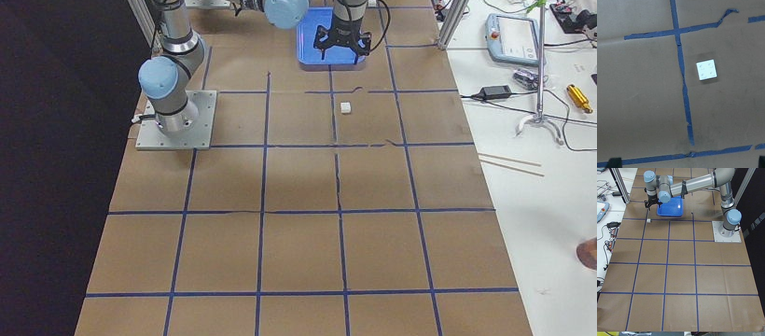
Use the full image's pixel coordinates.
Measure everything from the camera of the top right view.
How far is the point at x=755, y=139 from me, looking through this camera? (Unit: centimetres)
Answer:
Approximately 43.3cm.
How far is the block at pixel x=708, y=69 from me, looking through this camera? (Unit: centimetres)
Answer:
Approximately 40.9cm.
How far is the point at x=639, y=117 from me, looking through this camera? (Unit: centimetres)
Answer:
Approximately 43.5cm.
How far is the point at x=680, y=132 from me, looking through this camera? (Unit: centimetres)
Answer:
Approximately 43.5cm.
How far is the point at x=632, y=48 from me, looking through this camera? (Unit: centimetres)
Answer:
Approximately 42.8cm.
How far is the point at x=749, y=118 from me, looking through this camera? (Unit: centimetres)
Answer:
Approximately 43.1cm.
